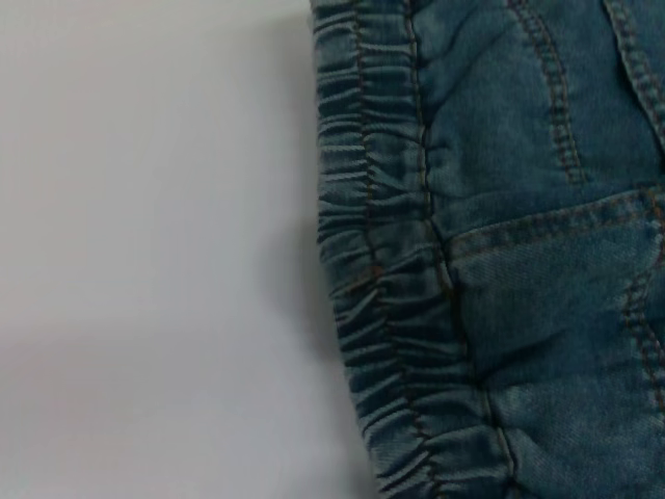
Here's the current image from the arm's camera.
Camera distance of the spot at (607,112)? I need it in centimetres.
It's 35.7 centimetres away.
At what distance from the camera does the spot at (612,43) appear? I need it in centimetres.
Roughly 36.9 centimetres.
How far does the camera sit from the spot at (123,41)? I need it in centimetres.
Around 39.4 centimetres.
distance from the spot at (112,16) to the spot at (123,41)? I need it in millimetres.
Roughly 21 millimetres.
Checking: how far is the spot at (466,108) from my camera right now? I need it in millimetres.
Close to 356 millimetres.
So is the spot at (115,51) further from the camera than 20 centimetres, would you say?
Yes
